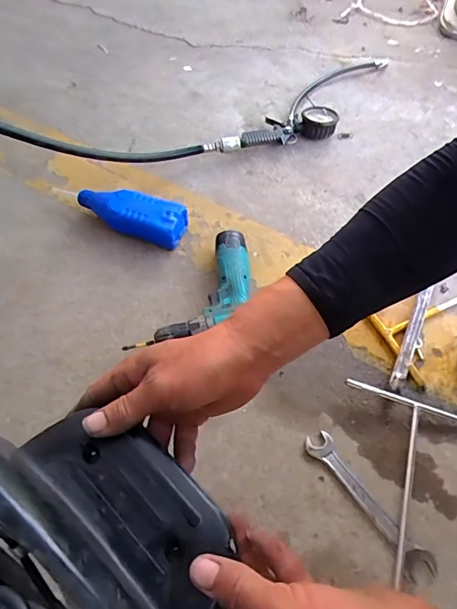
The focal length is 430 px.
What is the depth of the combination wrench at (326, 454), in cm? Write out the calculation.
Edge pixels: (319, 433), (431, 584)
Physical span parallel to the image plane ≈ 22.7 cm
Span in the image = √((431 - 319)² + (584 - 433)²) = 188 px
Depth = focal length · physical span / span in the image = 430 · 22.7 / 188 = 51.9 cm
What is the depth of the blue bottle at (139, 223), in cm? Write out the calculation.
Edge pixels: (77, 195), (186, 231)
Physical span parallel to the image plane ≈ 19.2 cm
Span in the image = √((186 - 77)² + (231 - 195)²) = 115 px
Depth = focal length · physical span / span in the image = 430 · 19.2 / 115 = 71.8 cm
